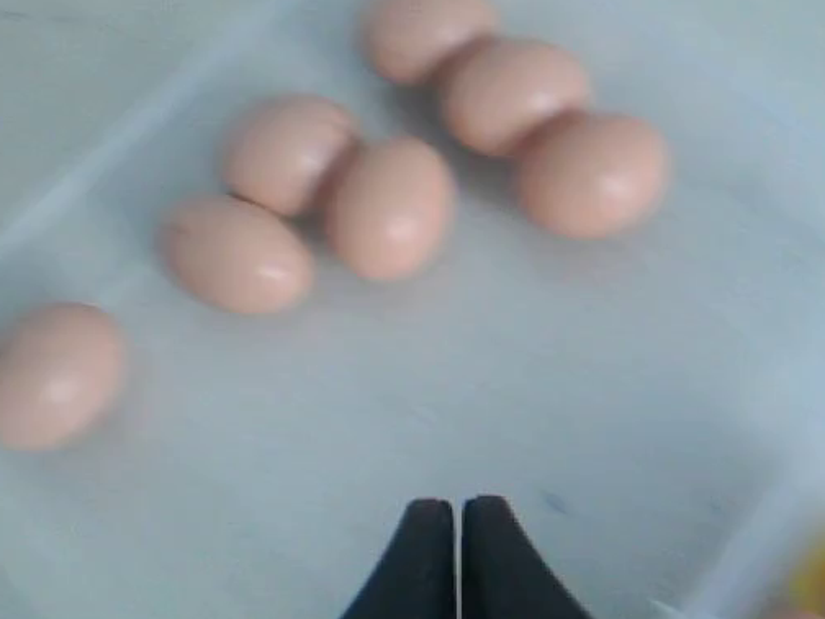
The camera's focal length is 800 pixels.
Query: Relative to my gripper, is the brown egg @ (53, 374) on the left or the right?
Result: left
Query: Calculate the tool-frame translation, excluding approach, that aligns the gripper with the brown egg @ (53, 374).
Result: 128 mm to the left, then 32 mm down
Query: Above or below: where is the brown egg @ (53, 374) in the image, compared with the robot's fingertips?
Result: above
